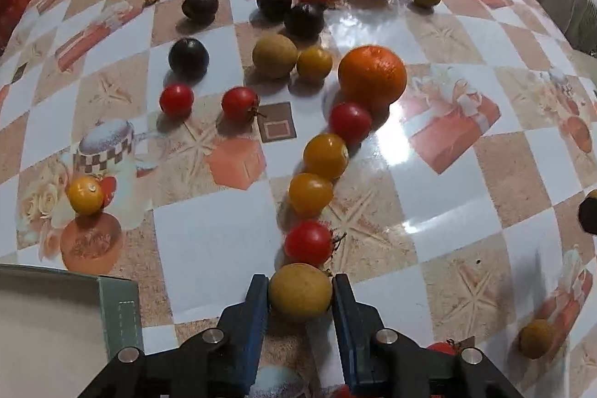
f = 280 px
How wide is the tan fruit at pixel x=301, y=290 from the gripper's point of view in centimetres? For the tan fruit at pixel x=301, y=290, the width is 2.5 centimeters.
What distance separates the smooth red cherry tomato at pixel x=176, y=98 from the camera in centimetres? From where the picture was taken, the smooth red cherry tomato at pixel x=176, y=98 is about 14.0 centimeters away.
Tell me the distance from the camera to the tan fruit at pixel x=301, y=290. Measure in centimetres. The camera is separated from the tan fruit at pixel x=301, y=290 by 10.7 centimeters.
